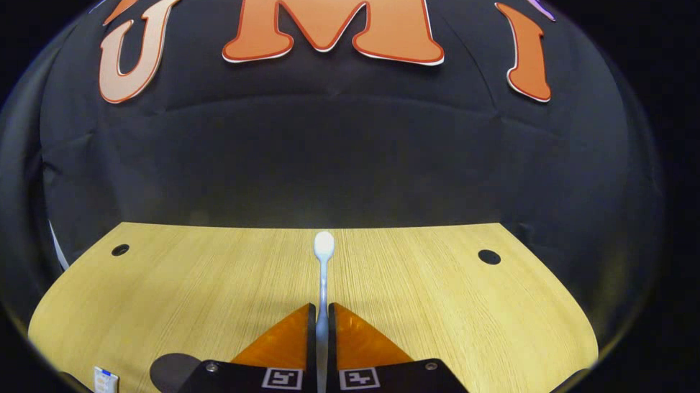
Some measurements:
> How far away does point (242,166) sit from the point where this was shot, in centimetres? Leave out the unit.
38.8
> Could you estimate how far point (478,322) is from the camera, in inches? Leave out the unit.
9.4
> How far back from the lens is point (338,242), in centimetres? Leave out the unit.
43.1
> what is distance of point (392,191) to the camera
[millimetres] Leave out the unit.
443
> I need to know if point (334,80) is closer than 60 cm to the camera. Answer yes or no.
Yes.
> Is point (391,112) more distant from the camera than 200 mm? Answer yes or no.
Yes.
